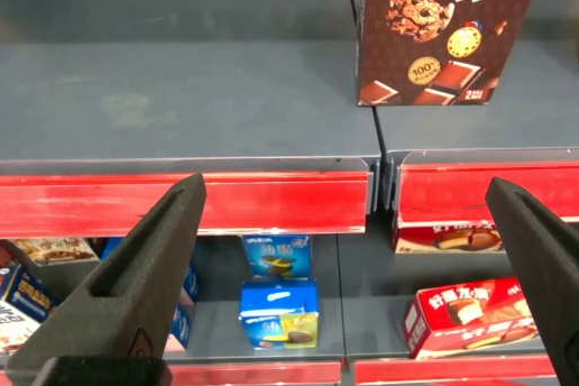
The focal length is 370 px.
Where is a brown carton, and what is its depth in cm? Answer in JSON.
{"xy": [442, 47], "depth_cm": 21.6}
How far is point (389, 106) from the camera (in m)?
0.247
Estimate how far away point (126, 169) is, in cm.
22.1
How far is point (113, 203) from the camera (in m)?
0.226
